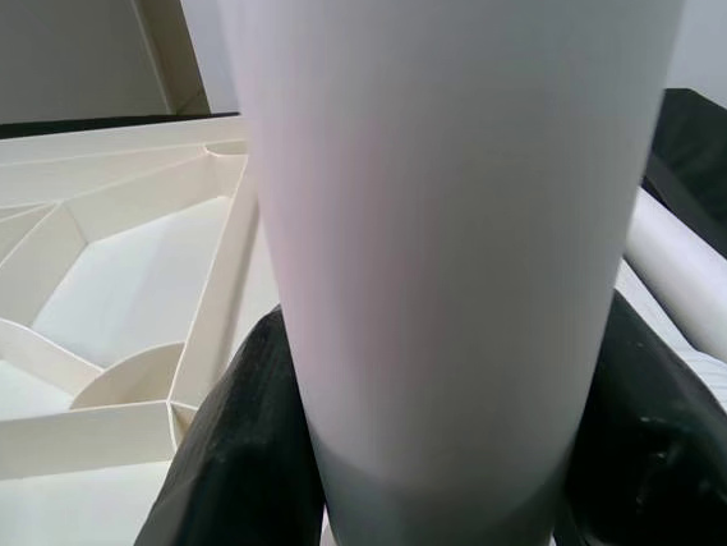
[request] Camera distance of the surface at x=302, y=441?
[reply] around 0.063 metres
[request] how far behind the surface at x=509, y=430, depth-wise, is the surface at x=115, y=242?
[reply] around 0.267 metres
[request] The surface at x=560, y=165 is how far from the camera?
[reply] around 0.049 metres
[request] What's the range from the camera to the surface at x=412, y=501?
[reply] around 0.060 metres
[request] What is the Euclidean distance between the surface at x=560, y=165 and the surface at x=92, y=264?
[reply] around 0.312 metres
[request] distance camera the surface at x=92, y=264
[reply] around 0.306 metres
